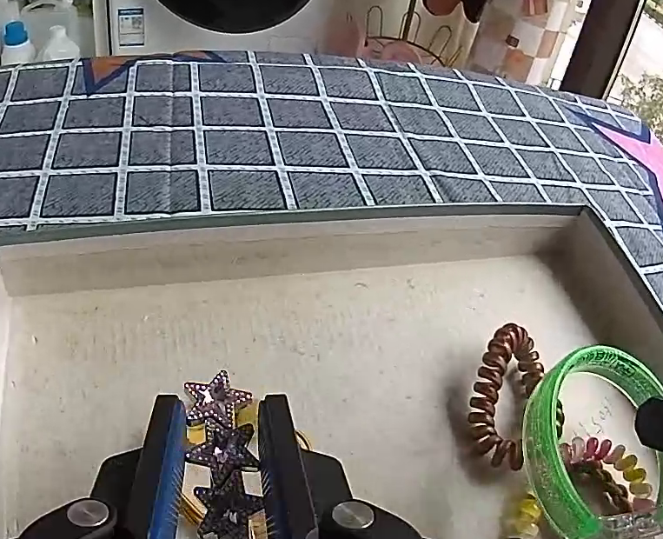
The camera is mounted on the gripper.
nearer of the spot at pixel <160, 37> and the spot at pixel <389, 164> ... The spot at pixel <389, 164>.
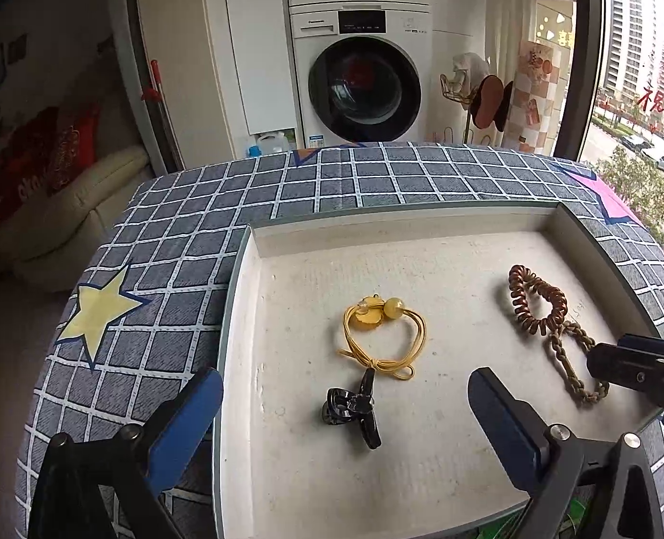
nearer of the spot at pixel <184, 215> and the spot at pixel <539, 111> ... The spot at pixel <184, 215>.
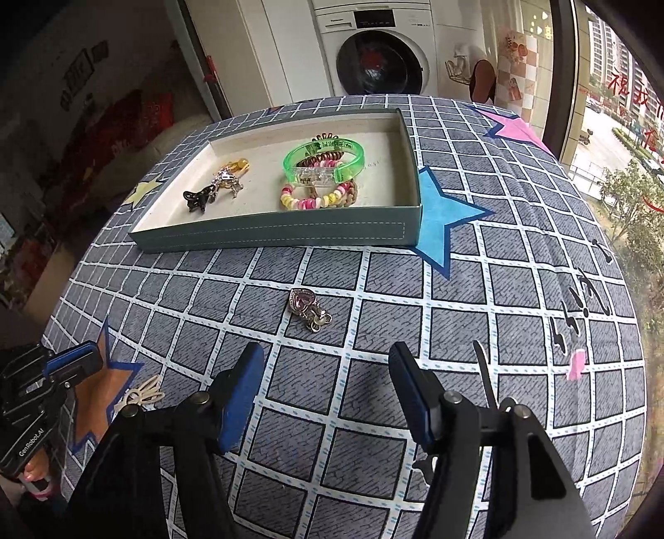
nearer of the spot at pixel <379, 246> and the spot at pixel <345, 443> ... The spot at pixel <345, 443>.
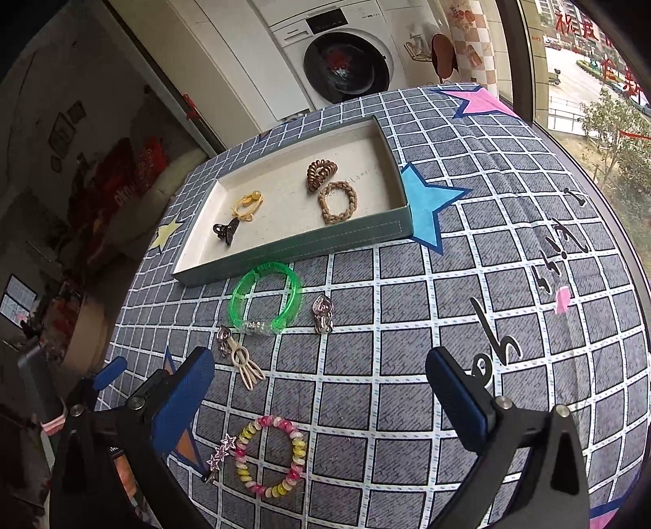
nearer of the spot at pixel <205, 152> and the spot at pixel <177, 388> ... The spot at pixel <177, 388>.
